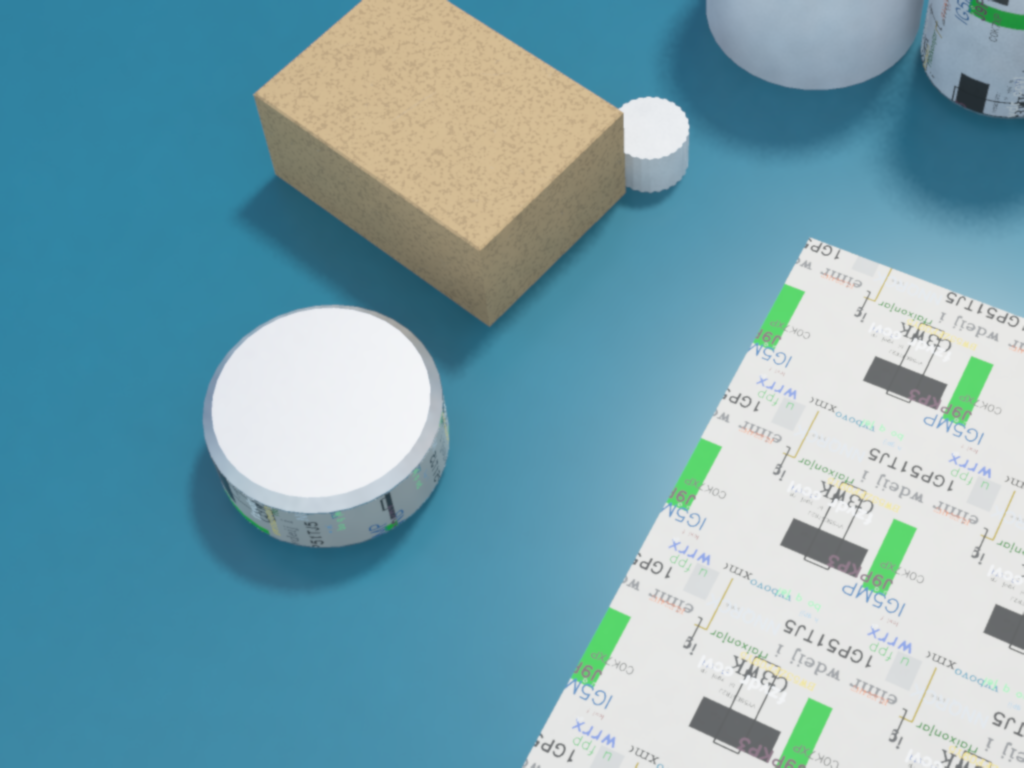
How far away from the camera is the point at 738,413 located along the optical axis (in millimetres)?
698

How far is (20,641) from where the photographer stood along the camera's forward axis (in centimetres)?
66.9

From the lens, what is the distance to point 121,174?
2.537 feet

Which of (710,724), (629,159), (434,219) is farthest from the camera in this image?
(629,159)

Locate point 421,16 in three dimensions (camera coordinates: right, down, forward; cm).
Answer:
(-3.5, -14.2, 73.9)

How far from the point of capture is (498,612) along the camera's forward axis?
2.176 feet

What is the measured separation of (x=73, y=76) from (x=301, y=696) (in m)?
0.30

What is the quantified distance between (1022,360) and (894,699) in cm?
14.4

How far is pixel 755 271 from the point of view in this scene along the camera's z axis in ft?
2.39

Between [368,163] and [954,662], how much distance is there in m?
0.27

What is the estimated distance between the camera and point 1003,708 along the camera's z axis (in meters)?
0.63

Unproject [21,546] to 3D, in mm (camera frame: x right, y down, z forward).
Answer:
(-176, 58, 688)

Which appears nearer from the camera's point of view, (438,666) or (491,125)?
(438,666)

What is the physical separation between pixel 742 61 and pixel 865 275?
0.11 m

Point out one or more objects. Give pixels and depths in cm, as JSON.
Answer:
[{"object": "box", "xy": [445, 147], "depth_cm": 70.5}, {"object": "can", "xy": [327, 426], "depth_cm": 66.5}]

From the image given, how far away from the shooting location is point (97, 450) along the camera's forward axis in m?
0.71

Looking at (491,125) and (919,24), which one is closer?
(491,125)

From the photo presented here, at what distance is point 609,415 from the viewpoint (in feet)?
2.30
